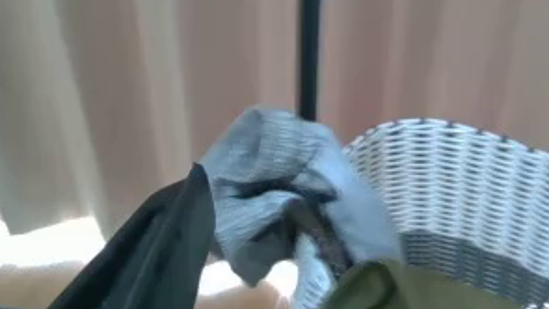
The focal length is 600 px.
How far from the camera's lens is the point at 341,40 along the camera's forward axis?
0.875m

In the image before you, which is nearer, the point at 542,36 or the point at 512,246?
the point at 512,246

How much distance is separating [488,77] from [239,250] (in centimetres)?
57.1

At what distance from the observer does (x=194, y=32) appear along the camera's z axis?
915 millimetres

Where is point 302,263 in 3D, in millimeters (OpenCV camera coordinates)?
(22, 79, 438)

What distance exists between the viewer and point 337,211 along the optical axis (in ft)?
1.375

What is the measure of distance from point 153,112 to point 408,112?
0.392 m

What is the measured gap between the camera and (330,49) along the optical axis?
88.5 centimetres

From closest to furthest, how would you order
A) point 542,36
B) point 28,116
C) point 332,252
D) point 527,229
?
point 332,252, point 527,229, point 542,36, point 28,116

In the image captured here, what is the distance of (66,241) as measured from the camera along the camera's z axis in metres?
1.099

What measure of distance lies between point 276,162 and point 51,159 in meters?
0.741

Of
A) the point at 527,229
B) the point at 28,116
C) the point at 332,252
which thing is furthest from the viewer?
the point at 28,116

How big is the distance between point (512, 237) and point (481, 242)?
4.5 cm

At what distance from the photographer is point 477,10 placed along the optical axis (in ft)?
2.687

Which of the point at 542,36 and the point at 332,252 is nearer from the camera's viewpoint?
the point at 332,252

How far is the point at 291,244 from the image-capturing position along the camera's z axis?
44.5 centimetres

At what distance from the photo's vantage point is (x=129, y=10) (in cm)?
90.6

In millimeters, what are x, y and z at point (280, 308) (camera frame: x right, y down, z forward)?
(12, 241, 949)

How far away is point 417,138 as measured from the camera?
685 millimetres

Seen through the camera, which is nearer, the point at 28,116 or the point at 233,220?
the point at 233,220

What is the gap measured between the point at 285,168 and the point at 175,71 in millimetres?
560

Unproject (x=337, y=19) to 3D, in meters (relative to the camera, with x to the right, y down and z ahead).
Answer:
(0.092, -0.184, 0.860)
